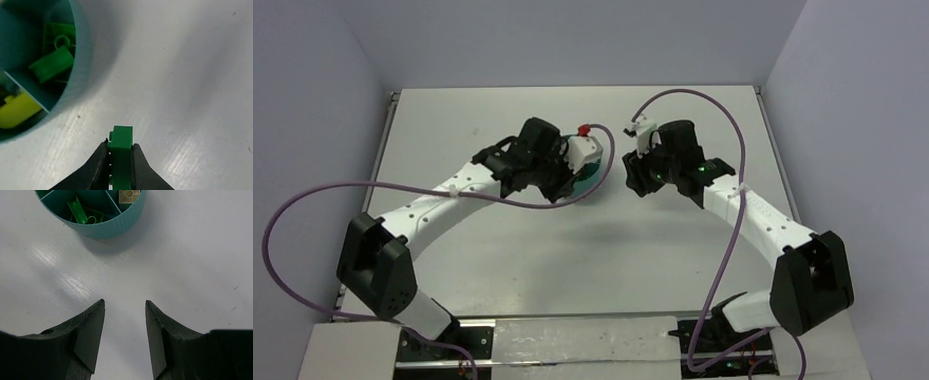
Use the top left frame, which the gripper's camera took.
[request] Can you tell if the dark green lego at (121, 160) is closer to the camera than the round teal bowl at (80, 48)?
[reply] yes
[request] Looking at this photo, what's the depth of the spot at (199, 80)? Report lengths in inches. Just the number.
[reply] 11.2
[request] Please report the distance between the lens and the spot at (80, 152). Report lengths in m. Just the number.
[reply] 0.295
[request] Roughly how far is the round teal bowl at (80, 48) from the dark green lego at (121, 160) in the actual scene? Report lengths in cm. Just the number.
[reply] 9.6
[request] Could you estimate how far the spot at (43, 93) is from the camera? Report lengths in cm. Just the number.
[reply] 21.6
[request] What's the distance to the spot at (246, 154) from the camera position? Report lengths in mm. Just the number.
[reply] 287
